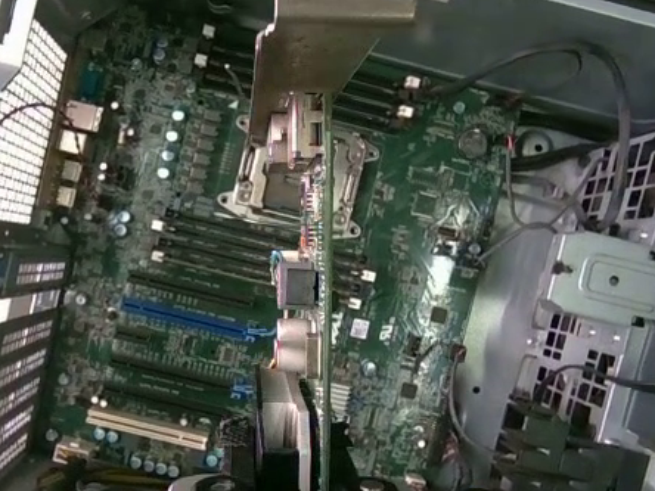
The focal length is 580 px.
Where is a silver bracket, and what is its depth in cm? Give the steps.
Position in the image: (605, 280)
Opposite edges: (613, 323), (630, 242)
Apparent size = √((630 - 613)² + (323 - 242)²) = 83 px
Physical size ≈ 4.8 cm
Distance from the camera = focal length · physical size / apparent size = 580 · 4.8 / 83 = 33.5 cm
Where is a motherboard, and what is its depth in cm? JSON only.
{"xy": [170, 314], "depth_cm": 41.1}
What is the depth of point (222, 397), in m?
0.416
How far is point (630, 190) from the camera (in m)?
0.369
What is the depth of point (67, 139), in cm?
37.9
